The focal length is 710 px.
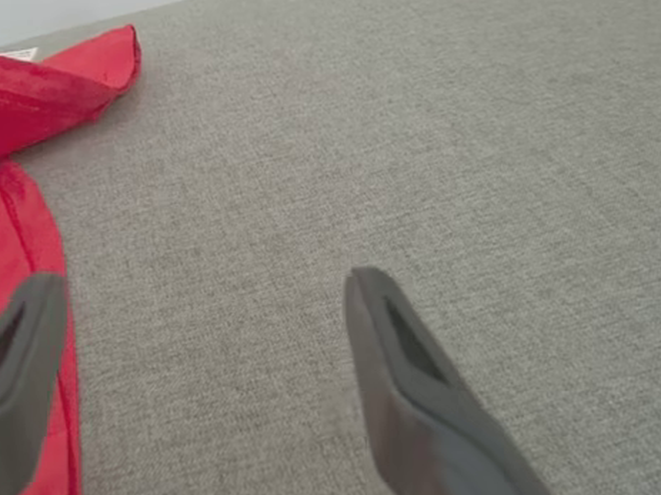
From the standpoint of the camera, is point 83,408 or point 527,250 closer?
point 83,408

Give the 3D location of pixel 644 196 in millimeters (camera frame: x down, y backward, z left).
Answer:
(-15, -221, -93)

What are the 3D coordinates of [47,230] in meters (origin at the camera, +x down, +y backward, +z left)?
(-0.006, -0.218, 0.092)

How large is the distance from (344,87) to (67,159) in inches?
4.43

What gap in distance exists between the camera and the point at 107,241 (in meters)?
0.215

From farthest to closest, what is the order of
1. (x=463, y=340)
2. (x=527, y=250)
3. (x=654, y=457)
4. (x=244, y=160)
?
1. (x=244, y=160)
2. (x=527, y=250)
3. (x=463, y=340)
4. (x=654, y=457)

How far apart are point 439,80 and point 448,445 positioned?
0.731ft

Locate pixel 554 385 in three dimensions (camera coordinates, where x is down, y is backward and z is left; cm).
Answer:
(3.3, -17.1, -5.2)

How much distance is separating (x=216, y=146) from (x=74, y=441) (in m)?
0.128

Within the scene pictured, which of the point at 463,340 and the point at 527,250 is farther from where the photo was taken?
the point at 527,250

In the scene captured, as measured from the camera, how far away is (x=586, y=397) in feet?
0.553

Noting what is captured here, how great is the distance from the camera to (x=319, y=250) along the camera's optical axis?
0.207 meters

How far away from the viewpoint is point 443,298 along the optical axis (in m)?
0.191

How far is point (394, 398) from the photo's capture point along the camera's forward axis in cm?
8.7

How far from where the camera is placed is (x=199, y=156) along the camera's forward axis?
0.250 metres

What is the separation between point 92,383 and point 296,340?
55 millimetres

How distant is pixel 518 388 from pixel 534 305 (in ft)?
0.090

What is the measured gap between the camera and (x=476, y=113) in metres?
0.260

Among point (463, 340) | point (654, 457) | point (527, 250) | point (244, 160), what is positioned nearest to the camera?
point (654, 457)

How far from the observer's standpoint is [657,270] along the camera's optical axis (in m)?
0.197

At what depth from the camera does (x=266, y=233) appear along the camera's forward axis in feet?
0.700

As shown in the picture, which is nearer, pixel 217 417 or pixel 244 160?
pixel 217 417

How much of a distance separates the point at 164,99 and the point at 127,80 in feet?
0.058
